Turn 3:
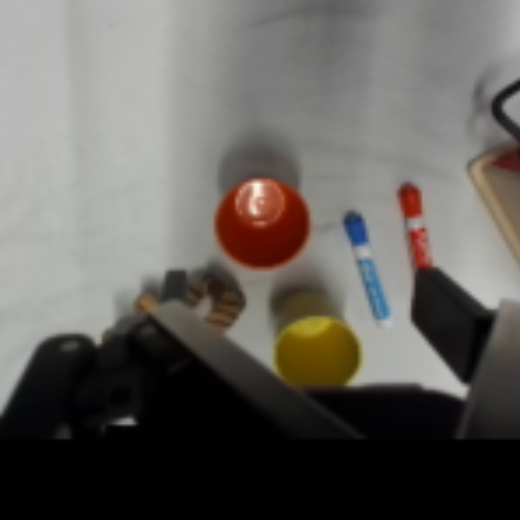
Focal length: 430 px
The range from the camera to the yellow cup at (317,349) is 45 centimetres.
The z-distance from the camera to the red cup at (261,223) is 42 centimetres.
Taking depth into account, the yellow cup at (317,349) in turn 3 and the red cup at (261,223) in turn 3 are 14 centimetres apart.
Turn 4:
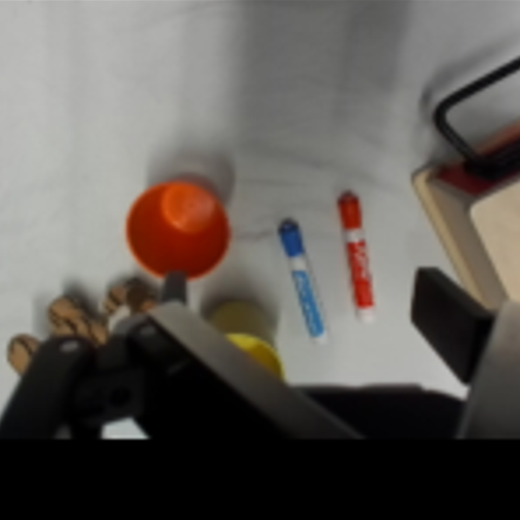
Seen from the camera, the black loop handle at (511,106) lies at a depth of 37 centimetres.
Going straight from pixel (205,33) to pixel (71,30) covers 11 centimetres.
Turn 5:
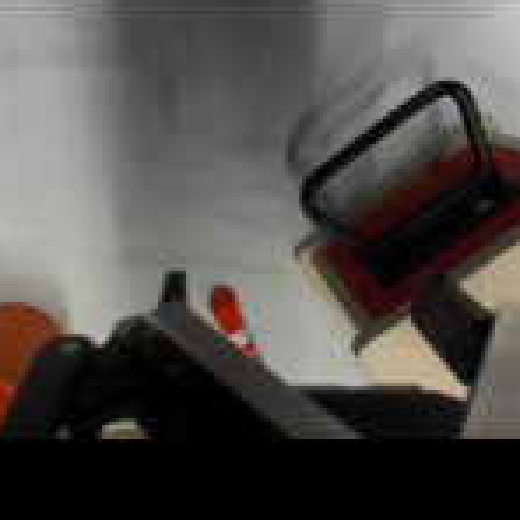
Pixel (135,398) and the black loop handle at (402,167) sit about 23 centimetres from each other.
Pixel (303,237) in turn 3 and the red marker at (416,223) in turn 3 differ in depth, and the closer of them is pixel (303,237) in turn 3.
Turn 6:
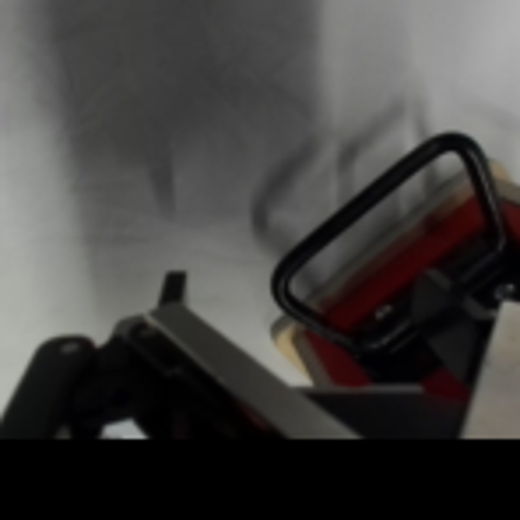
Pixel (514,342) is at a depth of 10 centimetres.
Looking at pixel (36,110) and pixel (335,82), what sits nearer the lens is pixel (36,110).
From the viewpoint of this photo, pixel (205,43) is 17 centimetres away.
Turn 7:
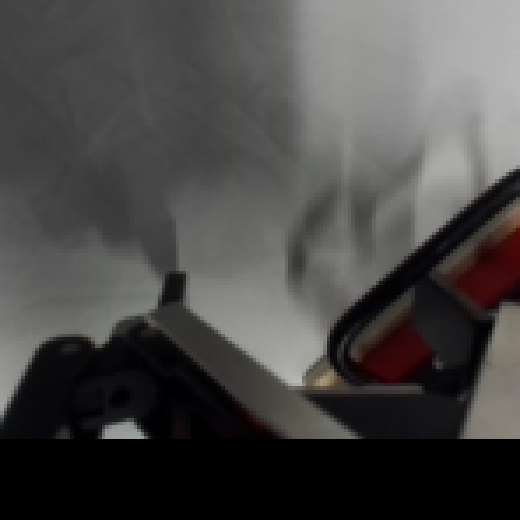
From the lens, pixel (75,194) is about 14 centimetres away.
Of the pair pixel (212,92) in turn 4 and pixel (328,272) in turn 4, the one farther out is pixel (328,272) in turn 4.
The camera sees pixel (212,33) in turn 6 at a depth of 17 centimetres.
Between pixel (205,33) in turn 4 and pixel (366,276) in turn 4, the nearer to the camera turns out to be pixel (205,33) in turn 4.
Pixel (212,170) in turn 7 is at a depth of 15 centimetres.
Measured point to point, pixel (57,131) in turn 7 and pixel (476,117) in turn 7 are 16 centimetres apart.
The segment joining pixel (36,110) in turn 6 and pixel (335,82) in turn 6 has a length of 13 centimetres.
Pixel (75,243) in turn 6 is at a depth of 19 centimetres.
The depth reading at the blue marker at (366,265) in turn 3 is 44 centimetres.
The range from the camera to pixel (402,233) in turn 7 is 19 centimetres.
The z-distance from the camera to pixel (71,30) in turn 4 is 32 centimetres.
